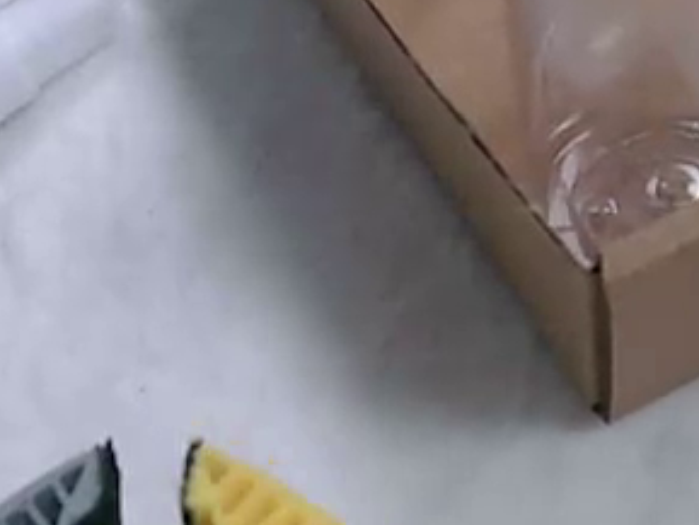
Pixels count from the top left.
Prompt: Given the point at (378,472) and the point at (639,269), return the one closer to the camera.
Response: the point at (639,269)

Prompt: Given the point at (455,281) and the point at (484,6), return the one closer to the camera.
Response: the point at (455,281)

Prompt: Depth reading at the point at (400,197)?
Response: ~21.3 centimeters

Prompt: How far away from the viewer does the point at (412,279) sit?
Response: ~20.4 centimeters

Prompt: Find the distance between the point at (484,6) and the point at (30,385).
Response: ~12.3 centimeters

